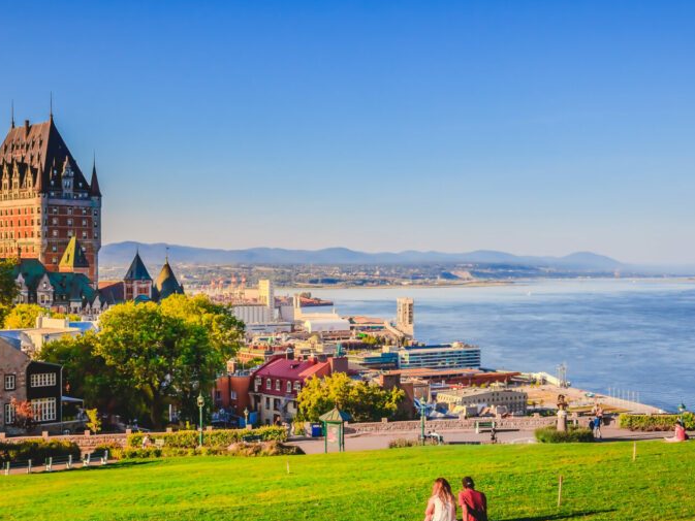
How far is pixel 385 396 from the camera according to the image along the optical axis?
51.1 m

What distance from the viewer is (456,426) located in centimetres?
4281

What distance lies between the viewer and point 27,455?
3335 cm

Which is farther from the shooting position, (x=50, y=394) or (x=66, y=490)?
(x=50, y=394)

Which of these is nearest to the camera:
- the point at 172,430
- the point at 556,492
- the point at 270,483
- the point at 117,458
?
the point at 556,492

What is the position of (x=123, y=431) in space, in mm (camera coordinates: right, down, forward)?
(-12135, 9289, 50343)

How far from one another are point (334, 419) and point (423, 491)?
1493cm

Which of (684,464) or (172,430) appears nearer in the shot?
(684,464)

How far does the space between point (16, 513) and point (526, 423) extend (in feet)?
88.5

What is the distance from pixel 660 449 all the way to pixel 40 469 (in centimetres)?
2039

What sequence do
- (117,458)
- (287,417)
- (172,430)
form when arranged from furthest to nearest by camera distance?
(287,417) → (172,430) → (117,458)

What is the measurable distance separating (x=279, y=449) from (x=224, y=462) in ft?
13.6

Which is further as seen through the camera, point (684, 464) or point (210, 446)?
point (210, 446)

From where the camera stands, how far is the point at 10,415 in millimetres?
49626

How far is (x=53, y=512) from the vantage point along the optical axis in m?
21.7

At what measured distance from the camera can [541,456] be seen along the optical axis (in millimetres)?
26084

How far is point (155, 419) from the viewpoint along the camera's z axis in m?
53.6

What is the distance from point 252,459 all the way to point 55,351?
2748cm

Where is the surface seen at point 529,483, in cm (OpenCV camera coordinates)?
(411, 505, 2100)

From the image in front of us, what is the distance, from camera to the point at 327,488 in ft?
72.5

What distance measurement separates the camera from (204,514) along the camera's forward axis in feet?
65.4

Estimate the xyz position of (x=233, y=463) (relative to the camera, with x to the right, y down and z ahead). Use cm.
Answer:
(-362, 648, 2958)

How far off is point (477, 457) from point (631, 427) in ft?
48.5
